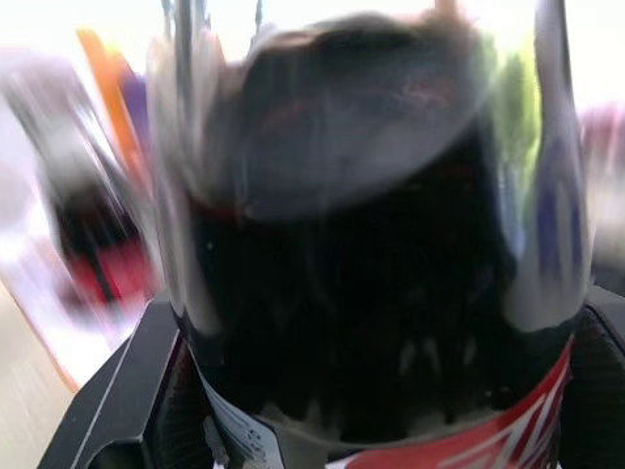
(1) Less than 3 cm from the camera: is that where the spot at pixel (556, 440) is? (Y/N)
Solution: N.
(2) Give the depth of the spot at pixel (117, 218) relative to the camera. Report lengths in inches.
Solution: ~8.9 in.
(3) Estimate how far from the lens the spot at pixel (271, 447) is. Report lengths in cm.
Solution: ~5.9 cm.
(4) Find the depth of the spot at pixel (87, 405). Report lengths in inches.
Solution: ~2.4 in.
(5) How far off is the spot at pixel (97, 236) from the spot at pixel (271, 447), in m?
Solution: ~0.192 m.
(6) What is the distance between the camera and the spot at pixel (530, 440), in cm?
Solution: ~6.2 cm.
